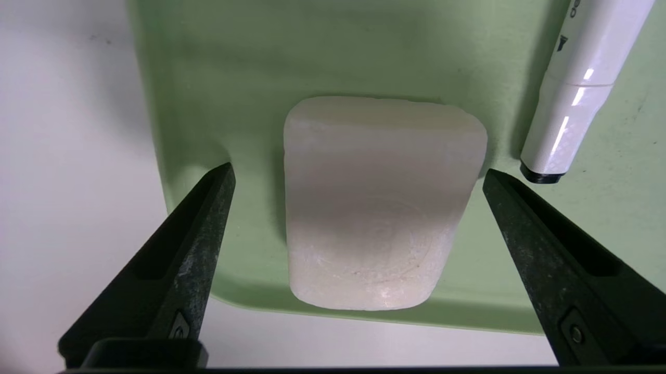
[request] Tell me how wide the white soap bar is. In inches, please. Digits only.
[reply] 2.3
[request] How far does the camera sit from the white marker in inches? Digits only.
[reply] 3.8
